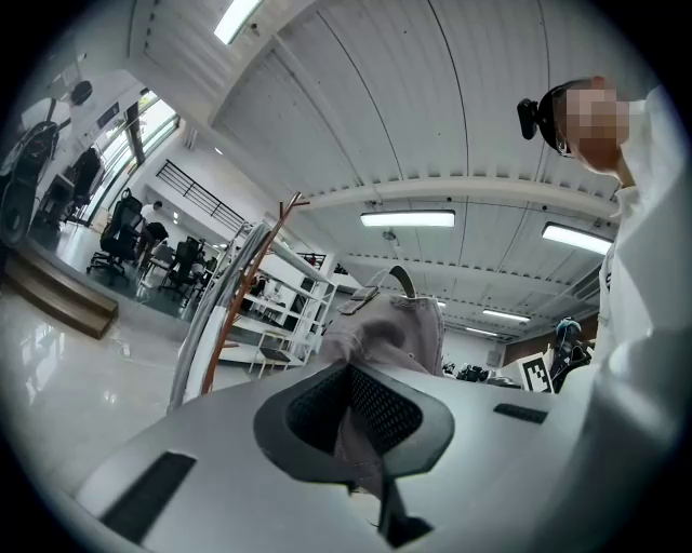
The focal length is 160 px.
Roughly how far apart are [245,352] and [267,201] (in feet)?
20.549

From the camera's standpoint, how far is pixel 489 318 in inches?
174.56

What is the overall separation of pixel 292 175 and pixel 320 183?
49.7 centimetres

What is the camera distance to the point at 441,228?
7.326 ft

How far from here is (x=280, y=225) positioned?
2.655 feet

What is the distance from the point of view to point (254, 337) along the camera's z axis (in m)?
3.045

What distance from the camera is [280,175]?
232.8 cm

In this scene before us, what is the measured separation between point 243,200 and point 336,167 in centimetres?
690.0

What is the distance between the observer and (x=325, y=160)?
184.9 centimetres

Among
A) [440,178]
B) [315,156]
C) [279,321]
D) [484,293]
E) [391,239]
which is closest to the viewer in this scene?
[440,178]

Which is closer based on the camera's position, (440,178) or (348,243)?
(440,178)

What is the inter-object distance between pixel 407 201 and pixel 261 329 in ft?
9.073

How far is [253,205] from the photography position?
6792 millimetres

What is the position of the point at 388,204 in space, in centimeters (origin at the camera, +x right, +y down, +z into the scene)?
(58.8, -107.4, 223.4)

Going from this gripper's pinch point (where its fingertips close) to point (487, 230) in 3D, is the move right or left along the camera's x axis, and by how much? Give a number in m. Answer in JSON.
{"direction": "right", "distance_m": 1.943}

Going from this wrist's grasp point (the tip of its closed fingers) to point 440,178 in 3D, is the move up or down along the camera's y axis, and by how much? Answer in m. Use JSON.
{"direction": "up", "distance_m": 1.155}

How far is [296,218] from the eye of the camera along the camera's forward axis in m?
3.068

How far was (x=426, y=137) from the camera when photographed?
118.1cm

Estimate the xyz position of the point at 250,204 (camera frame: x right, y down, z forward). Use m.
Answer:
(-4.635, -3.474, 6.675)

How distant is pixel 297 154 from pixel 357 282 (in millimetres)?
4292

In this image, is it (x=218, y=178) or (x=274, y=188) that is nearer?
(x=274, y=188)

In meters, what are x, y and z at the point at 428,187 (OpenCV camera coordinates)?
(0.877, -0.993, 1.550)

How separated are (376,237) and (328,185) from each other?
1.367m

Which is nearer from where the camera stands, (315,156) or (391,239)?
(315,156)

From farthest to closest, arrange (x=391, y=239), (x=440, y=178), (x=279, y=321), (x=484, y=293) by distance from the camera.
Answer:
(x=279, y=321)
(x=484, y=293)
(x=391, y=239)
(x=440, y=178)

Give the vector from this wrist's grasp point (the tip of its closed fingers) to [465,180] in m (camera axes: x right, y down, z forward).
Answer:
(1.221, -1.077, 1.243)

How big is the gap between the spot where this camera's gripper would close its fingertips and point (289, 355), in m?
3.384
